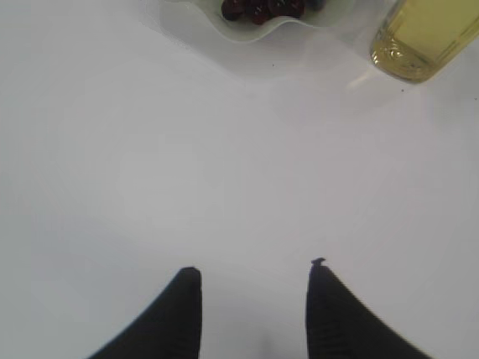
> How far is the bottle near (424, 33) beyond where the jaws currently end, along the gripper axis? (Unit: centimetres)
~23.4 centimetres
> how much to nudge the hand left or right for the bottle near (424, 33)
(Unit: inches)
right by 5.1 inches
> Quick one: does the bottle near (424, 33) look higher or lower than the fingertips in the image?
higher
